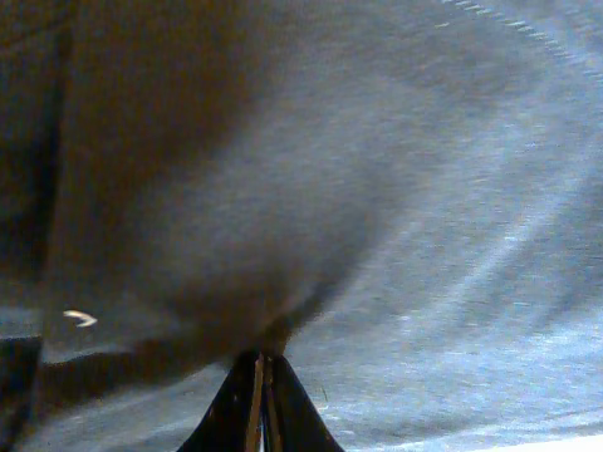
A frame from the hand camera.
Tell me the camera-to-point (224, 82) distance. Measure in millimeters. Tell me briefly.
The camera sees point (224, 82) at a depth of 77 millimetres.
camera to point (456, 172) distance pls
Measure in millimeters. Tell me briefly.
Along the camera's viewing axis, point (456, 172) is 100 millimetres out.
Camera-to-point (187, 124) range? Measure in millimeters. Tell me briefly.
Measured from the camera, point (187, 124) is 80 millimetres away.
